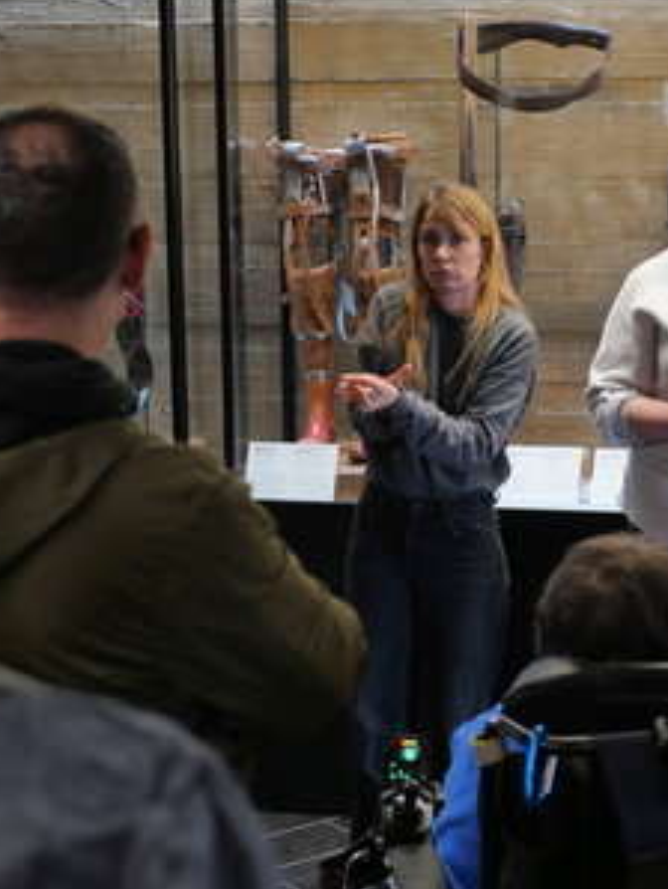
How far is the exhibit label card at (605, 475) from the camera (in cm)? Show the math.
Edge pixels: (611, 447), (603, 511)
Physical size: about 14.4 cm
Size in the image = sqrt((611 - 603)^2 + (511 - 447)^2) = 64 px
Focal length: about 1710 px
Depth = focal length * physical size / size in the image = 1710 * 14.4 / 64 = 384.8 cm
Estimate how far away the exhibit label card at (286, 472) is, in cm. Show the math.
Edge pixels: (243, 470), (338, 472)
Physical size: about 21.6 cm
Size in the image = sqrt((338 - 243)^2 + (472 - 470)^2) = 95 px
Depth = focal length * physical size / size in the image = 1710 * 21.6 / 95 = 388.8 cm
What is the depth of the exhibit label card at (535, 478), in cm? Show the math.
Edge pixels: (501, 488), (582, 487)
Physical size: about 18.2 cm
Size in the image = sqrt((582 - 501)^2 + (488 - 487)^2) = 81 px
Depth = focal length * physical size / size in the image = 1710 * 18.2 / 81 = 384.2 cm
